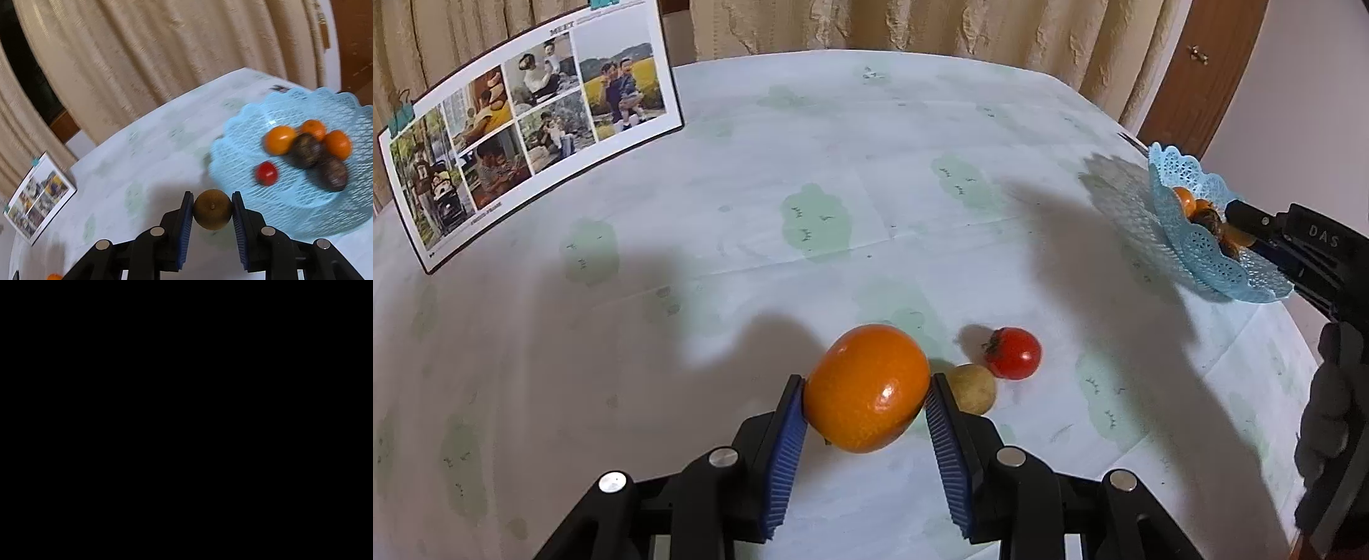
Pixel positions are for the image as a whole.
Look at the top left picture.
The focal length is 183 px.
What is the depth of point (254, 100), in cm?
37.6
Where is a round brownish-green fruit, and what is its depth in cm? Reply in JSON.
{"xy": [213, 209], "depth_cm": 10.6}
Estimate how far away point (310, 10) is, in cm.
59.8
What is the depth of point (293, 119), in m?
0.255
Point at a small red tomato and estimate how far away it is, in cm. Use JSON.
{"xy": [267, 173], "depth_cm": 20.4}
